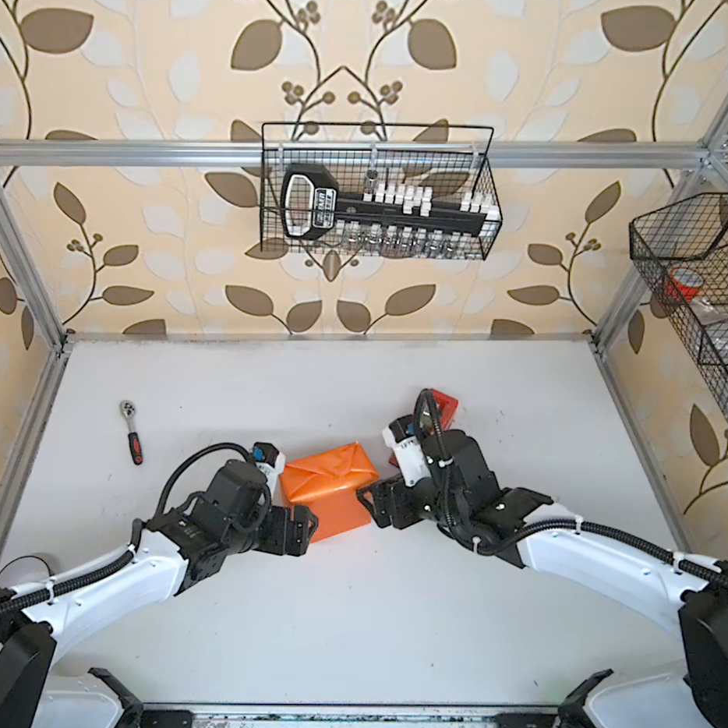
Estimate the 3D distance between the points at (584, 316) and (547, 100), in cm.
49.9
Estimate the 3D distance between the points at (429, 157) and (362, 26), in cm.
21.6
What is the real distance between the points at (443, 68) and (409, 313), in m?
0.482
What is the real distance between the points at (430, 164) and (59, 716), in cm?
89.7
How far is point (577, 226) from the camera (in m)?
1.053
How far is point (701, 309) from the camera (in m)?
0.836
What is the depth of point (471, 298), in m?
1.182
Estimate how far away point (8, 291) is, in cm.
110.6
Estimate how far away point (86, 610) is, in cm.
49.0
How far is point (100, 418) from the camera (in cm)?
110.2
